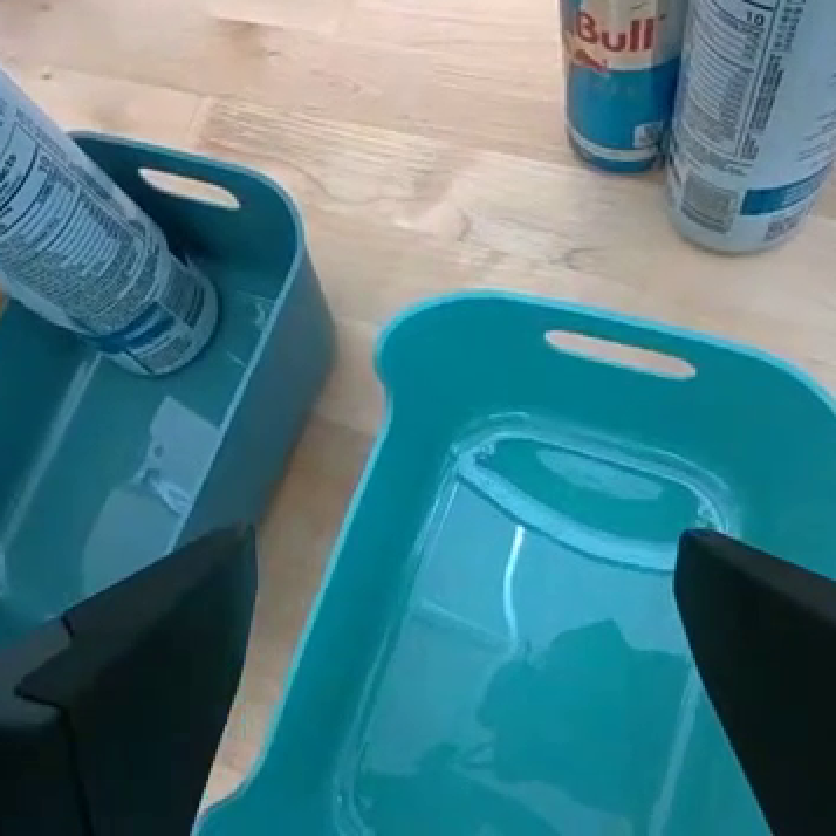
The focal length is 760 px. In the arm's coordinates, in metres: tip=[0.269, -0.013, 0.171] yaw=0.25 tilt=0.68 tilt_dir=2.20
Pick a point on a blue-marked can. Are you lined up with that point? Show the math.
Blue-marked can: at (621, 26)
Spot straight below the gripper: (569, 597)
Offset right in the picture ≈ 0.032 m
Offset up in the picture ≈ 0.178 m
Picture right, in the arm's axes = (cos(yaw), sin(yaw)) = (cos(0.25), sin(0.25)) = (0.969, 0.247)
Picture up, in the arm's axes = (-sin(yaw), cos(yaw)) = (-0.247, 0.969)
Move = offset right × picture right + offset up × picture up = 0.032 × (0.969, 0.247) + 0.178 × (-0.247, 0.969) = (-0.013, 0.180) m
Goal = tip + move = (0.269, -0.013) + (-0.013, 0.180) = (0.256, 0.167) m
Length of the move = √((-0.013)² + 0.180²) = 0.180 m
Lined up (within 0.02 m)? 0.180 ≥ 0.02, so no
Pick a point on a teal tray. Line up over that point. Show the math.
Teal tray: at (497, 710)
Spot straight below the gripper: (569, 597)
Offset right in the picture ≈ -0.027 m
Offset up in the picture ≈ -0.040 m
Picture right, in the arm's axes = (cos(yaw), sin(yaw)) = (cos(0.25), sin(0.25)) = (0.969, 0.247)
Picture up, in the arm's axes = (-sin(yaw), cos(yaw)) = (-0.247, 0.969)
Move = offset right × picture right + offset up × picture up = -0.027 × (0.969, 0.247) + (-0.040) × (-0.247, 0.969) = (-0.016, -0.045) m
Goal = tip + move = (0.269, -0.013) + (-0.016, -0.045) = (0.253, -0.058) m
Length of the move = √((-0.016)² + (-0.045)²) = 0.048 m
Lined up already (within 0.02 m)? 0.048 ≥ 0.02, so no
